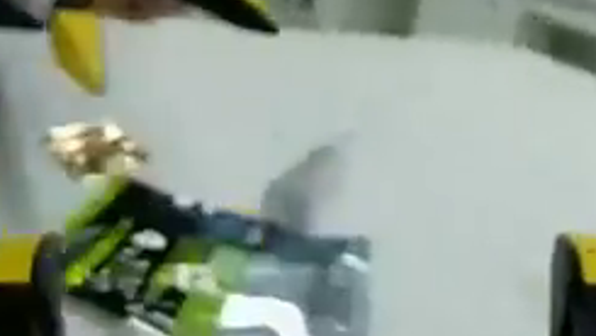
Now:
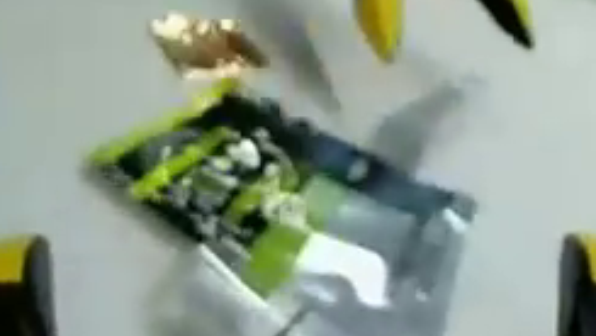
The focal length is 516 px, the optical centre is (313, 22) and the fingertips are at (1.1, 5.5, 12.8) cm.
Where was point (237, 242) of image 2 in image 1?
[162, 313]
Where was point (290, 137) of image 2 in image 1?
[187, 219]
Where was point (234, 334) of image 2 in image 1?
out of view
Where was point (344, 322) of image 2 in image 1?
out of view
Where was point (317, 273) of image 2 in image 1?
[240, 327]
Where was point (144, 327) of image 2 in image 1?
out of view
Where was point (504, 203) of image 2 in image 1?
[400, 238]
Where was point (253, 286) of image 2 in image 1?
out of view
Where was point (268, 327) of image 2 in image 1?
out of view
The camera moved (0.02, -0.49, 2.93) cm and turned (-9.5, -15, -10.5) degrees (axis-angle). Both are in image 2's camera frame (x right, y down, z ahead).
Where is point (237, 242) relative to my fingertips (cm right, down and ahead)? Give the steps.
In image 1: (162, 313)
Lens distortion: too large to triangulate
Depth by eye ~ 18.7 cm
Right of the camera ~ -3.0 cm
Down from the camera ~ 8.6 cm
From the fingertips = (right, down, depth) - fingertips = (-3.0, 8.6, 18.7) - (1.1, 5.5, 12.8) = (-4.1, 3.1, 5.9) cm
Between the fingers? no
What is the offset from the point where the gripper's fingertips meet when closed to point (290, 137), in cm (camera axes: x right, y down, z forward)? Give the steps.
In image 1: (187, 219)
Lens distortion: too large to triangulate
Depth by eye ~ 26.9 cm
Right of the camera = (x - centre x) * depth / focal length = (290 - 313) * 26.9 / 516 = -1.2 cm
Down from the camera = (y - centre y) * depth / focal length = (137 - 22) * 26.9 / 516 = 6.0 cm
From the fingertips = (right, down, depth) - fingertips = (-1.2, 6.0, 26.9) - (1.1, 5.5, 12.8) = (-2.3, 0.5, 14.1) cm
Between the fingers? no
